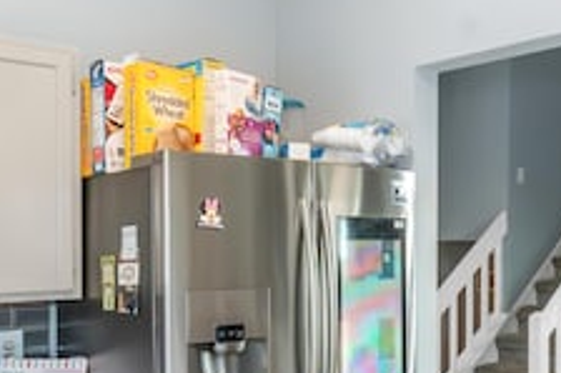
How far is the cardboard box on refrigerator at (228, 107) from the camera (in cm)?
238.3
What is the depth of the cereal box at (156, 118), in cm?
227.0
